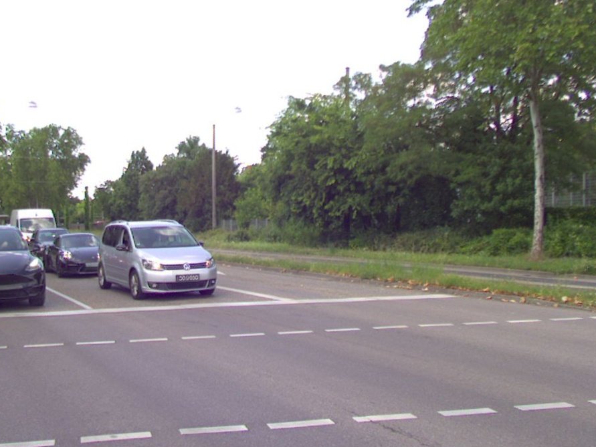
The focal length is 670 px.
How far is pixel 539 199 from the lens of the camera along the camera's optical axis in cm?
2626

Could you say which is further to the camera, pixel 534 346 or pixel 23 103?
pixel 23 103

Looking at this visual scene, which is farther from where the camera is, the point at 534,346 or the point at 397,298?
the point at 397,298

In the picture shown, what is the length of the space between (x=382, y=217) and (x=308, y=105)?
736 centimetres

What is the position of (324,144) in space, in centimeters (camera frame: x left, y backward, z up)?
(-129, -3511, 395)

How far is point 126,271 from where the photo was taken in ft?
45.5

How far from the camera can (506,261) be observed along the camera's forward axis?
24.7 metres

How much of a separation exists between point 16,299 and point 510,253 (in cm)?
2244

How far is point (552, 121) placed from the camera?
3089 cm

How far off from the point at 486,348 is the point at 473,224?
26.7m

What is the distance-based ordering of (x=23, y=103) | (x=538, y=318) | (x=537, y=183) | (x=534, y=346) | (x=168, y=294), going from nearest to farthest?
1. (x=534, y=346)
2. (x=538, y=318)
3. (x=168, y=294)
4. (x=537, y=183)
5. (x=23, y=103)

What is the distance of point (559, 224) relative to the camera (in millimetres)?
32736

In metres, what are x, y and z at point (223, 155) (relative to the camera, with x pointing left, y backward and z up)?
(7.87, -69.84, 6.97)

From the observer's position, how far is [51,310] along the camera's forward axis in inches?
486

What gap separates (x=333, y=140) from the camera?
120 ft

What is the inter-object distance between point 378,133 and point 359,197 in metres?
5.01

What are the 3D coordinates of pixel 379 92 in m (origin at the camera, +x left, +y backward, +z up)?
(-3.63, -31.82, 5.86)

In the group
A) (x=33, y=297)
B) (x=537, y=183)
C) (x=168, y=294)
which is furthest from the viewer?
(x=537, y=183)

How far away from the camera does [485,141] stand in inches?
1214

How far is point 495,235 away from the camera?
2968cm

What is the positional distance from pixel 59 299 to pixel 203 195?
52814 millimetres

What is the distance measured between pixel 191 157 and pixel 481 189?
50701mm

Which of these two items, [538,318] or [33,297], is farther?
[33,297]
